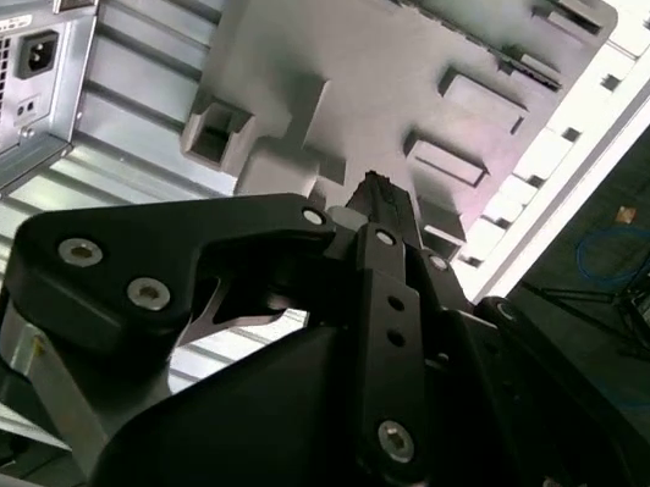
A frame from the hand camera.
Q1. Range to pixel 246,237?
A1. Roughly 9.9 centimeters.

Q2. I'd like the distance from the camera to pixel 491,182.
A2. Roughly 34.0 centimeters.

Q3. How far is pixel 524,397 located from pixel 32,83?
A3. Roughly 32.2 centimeters.

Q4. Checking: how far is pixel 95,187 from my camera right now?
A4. Roughly 37.2 centimeters.

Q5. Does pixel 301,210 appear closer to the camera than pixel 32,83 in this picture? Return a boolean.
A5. True

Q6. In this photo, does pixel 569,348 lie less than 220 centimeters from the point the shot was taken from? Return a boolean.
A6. True

